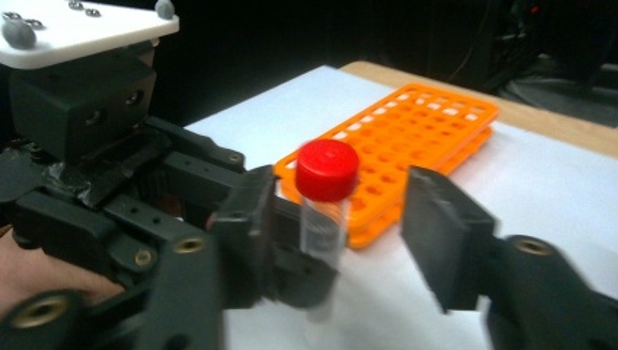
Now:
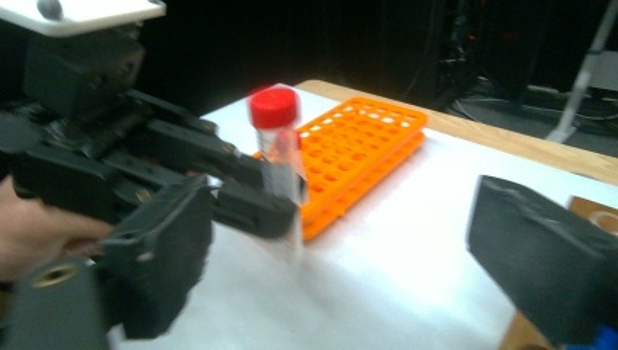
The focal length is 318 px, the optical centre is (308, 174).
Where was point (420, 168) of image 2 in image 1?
[487, 167]
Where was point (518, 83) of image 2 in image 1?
[589, 62]
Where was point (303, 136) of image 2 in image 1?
[353, 128]
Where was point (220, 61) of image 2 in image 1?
[260, 42]
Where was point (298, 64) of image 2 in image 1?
[339, 43]
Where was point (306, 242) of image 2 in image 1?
[359, 251]
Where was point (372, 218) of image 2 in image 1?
hidden
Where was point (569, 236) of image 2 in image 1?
on the gripper
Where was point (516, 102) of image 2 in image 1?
[585, 84]
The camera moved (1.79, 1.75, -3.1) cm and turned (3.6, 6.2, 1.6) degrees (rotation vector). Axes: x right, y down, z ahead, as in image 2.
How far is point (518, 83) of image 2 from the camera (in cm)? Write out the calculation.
In image 1: (589, 62)
Lens distortion: small
Corrected for the turn = (589, 62) rotated by (-3.6, -6.2, -1.6) degrees = (526, 86)
Disparity in x = 526 - 518 = 8 px, too small to triangulate
Depth by eye ≈ 150.9 cm
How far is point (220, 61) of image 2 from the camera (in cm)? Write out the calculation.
In image 1: (260, 42)
Lens distortion: small
Corrected for the turn = (260, 42) rotated by (-3.6, -6.2, -1.6) degrees = (222, 64)
Disparity in y = 64 - 61 = 3 px, too small to triangulate
Depth by eye ≈ 122.3 cm
